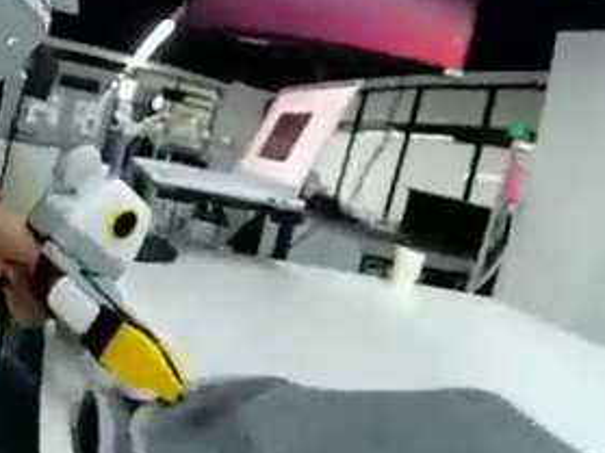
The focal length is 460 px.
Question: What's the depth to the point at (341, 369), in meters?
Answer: 0.445

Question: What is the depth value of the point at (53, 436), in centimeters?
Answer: 20.8

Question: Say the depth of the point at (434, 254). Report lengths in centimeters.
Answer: 282.3

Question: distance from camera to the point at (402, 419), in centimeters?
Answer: 32.2

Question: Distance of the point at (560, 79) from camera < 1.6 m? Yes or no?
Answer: No.

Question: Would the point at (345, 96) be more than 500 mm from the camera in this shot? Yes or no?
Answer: Yes.

